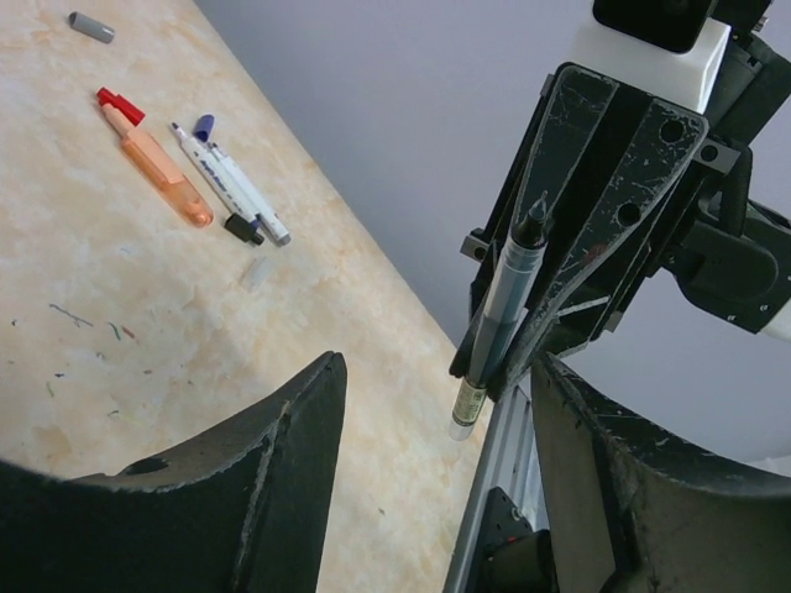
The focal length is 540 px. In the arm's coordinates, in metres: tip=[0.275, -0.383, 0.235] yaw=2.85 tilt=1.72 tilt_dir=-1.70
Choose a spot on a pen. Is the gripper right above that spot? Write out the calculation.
Pen: at (268, 221)
Spot straight below the gripper: (436, 365)
Gap right in the image ≈ -0.004 m
Gap up in the image ≈ 0.318 m
Image right, in the arm's axes = (cos(yaw), sin(yaw)) = (cos(2.85), sin(2.85)) = (-0.958, 0.287)
Image up, in the arm's axes = (-sin(yaw), cos(yaw)) = (-0.287, -0.958)
Move = gap right × image right + gap up × image up = -0.004 × (-0.958, 0.287) + 0.318 × (-0.287, -0.958) = (-0.087, -0.306) m
Goal = tip + move = (0.275, -0.383) + (-0.087, -0.306) = (0.188, -0.689) m
Distance to move = √((-0.087)² + (-0.306)²) = 0.318 m
Lined up (within 0.02 m)? 0.318 ≥ 0.02, so no
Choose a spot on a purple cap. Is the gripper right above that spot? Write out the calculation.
Purple cap: at (203, 126)
Spot straight below the gripper: (436, 365)
Gap right in the image ≈ -0.096 m
Gap up in the image ≈ 0.368 m
Image right, in the arm's axes = (cos(yaw), sin(yaw)) = (cos(2.85), sin(2.85)) = (-0.958, 0.287)
Image up, in the arm's axes = (-sin(yaw), cos(yaw)) = (-0.287, -0.958)
Move = gap right × image right + gap up × image up = -0.096 × (-0.958, 0.287) + 0.368 × (-0.287, -0.958) = (-0.014, -0.380) m
Goal = tip + move = (0.275, -0.383) + (-0.014, -0.380) = (0.261, -0.763) m
Distance to move = √((-0.014)² + (-0.380)²) = 0.380 m
Lined up (within 0.02 m)? 0.380 ≥ 0.02, so no
